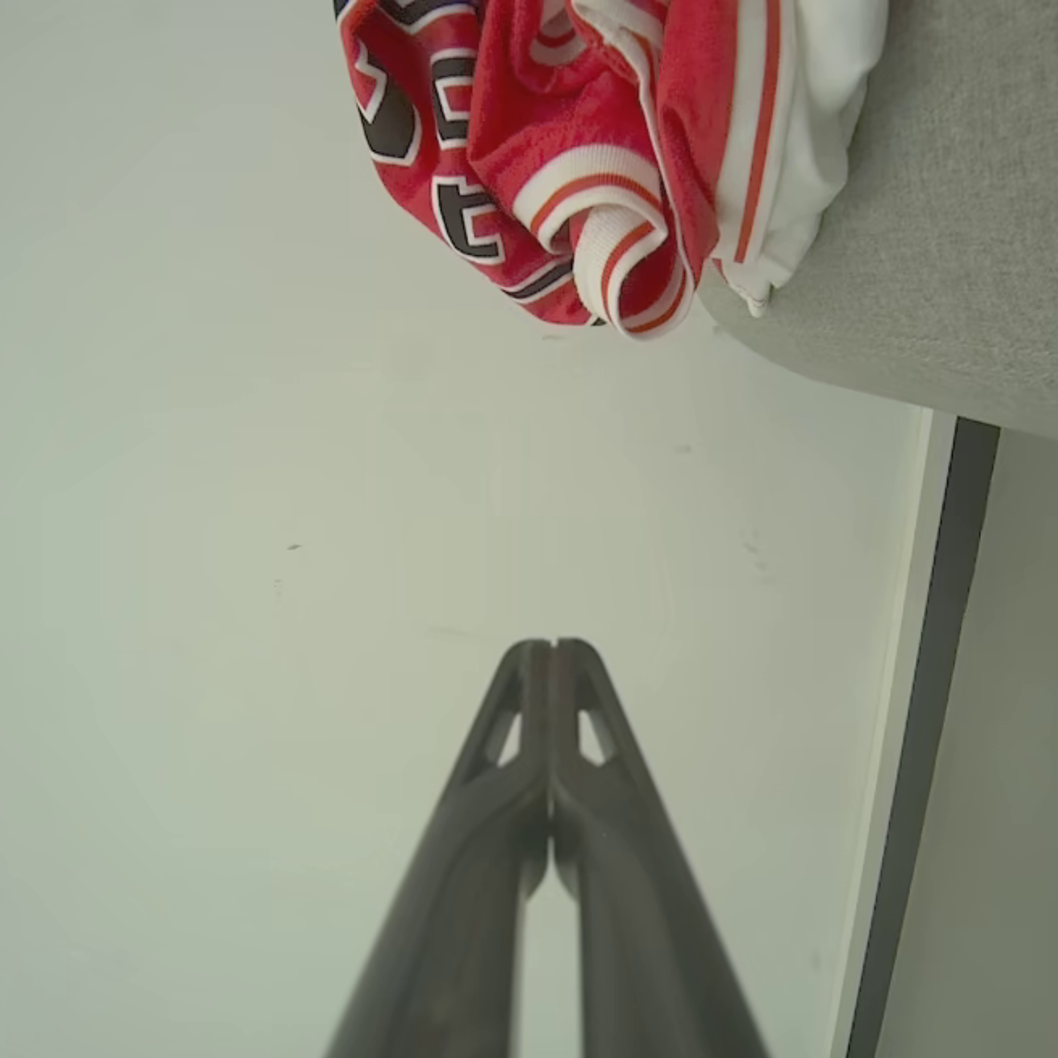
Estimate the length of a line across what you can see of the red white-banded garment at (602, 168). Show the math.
Actual size ≈ 13.8 cm
Edge pixels: (378, 168), (844, 168)
Size in the image = 844 − 378 = 466 px
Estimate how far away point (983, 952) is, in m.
0.732
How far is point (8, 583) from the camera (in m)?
0.604
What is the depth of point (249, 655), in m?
0.658
